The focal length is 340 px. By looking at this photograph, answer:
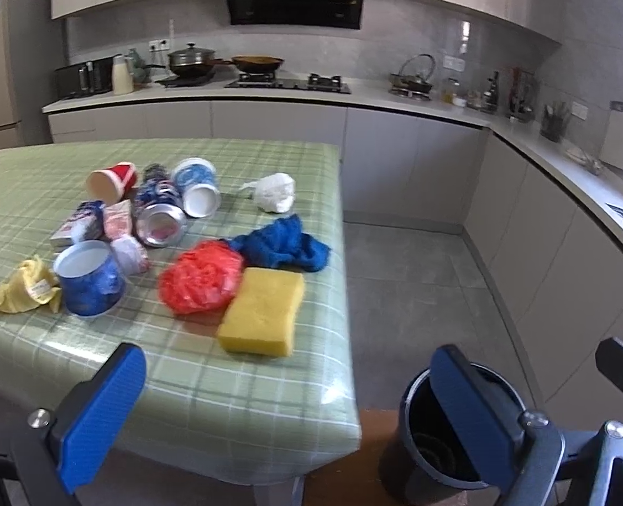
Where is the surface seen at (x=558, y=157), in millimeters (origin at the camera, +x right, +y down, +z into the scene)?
(1262, -474, 1327)

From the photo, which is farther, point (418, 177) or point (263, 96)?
point (418, 177)

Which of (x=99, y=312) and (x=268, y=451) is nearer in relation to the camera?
(x=268, y=451)

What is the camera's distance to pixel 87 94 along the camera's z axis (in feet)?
5.800

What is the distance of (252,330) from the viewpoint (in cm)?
28.8

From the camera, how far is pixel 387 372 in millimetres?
1282

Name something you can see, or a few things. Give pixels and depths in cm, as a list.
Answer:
- green checked table (17, 216): 44.8 cm

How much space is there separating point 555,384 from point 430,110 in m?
1.518

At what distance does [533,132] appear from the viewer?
5.735ft

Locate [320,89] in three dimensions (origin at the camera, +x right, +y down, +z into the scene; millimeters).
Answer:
(63, -920, 1754)

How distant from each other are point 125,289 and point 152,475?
0.897m

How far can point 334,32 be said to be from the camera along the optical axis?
1.909m

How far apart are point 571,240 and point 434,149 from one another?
3.312 ft

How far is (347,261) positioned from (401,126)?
0.819 metres

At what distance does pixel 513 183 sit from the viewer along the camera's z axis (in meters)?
1.488

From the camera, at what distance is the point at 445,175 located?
191.9 cm

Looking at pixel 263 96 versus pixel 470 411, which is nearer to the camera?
pixel 470 411

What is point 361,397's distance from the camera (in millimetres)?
1181
